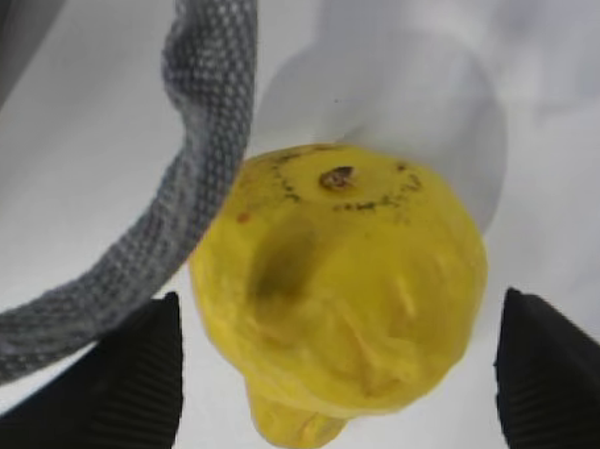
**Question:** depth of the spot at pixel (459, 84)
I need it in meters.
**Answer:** 0.187

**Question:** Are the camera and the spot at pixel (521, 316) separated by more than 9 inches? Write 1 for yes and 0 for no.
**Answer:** 0

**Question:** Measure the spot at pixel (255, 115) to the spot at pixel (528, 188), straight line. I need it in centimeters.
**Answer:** 8.6

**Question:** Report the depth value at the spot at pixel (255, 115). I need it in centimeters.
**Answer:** 20.3

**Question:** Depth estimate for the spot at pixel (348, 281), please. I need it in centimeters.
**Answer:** 13.5

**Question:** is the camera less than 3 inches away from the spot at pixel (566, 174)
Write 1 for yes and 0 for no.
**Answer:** 0

